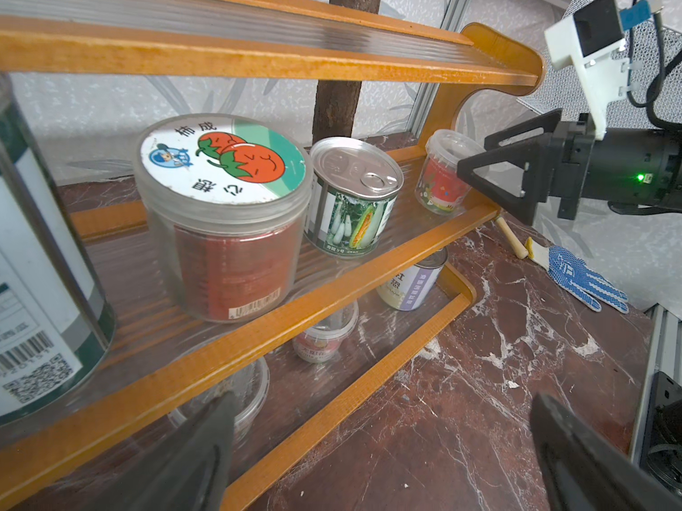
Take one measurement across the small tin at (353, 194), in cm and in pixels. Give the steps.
Real size ≈ 9.4 cm
Edge pixels: (349, 257), (358, 140)
Size in the image = √((358 − 349)² + (257 − 140)²) = 117 px
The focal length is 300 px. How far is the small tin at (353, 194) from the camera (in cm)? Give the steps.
Distance from the camera = focal length × real size / size in the image = 300 × 9.4 / 117 = 24.1 cm
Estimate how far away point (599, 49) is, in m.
0.219
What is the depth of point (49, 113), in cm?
38.0
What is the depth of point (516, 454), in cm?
34.1
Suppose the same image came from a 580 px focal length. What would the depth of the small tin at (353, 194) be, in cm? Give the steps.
Distance from the camera = focal length × real size / size in the image = 580 × 9.4 / 117 = 46.6 cm
